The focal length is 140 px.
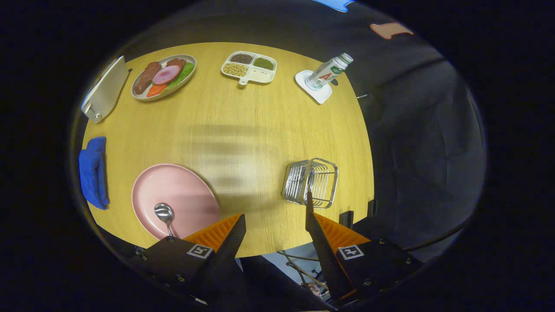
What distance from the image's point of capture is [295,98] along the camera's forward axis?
0.407m

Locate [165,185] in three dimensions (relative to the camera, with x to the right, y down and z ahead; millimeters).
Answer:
(-232, 54, 212)

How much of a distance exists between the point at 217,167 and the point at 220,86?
0.820 feet

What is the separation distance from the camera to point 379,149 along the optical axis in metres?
0.778

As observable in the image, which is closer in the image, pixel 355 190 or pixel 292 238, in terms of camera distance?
pixel 292 238

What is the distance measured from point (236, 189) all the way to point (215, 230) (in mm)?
195

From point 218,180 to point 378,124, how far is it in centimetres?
93.5

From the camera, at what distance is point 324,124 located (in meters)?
0.438

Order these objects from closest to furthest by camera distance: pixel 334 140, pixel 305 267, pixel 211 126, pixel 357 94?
1. pixel 211 126
2. pixel 334 140
3. pixel 357 94
4. pixel 305 267

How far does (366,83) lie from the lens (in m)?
0.646

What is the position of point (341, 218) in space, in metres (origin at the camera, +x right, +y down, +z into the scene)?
(0.197, 0.213, 0.404)

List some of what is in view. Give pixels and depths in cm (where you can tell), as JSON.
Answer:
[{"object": "pink plate", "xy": [186, 190], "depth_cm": 23.1}, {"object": "wire cutlery holder", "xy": [311, 181]}]

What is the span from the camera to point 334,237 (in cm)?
9.1

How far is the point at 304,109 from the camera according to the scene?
41.2cm

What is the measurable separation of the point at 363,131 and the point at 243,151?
1.726 ft

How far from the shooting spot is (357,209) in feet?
1.497

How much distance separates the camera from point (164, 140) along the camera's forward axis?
23.0 centimetres

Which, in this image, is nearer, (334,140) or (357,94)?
(334,140)
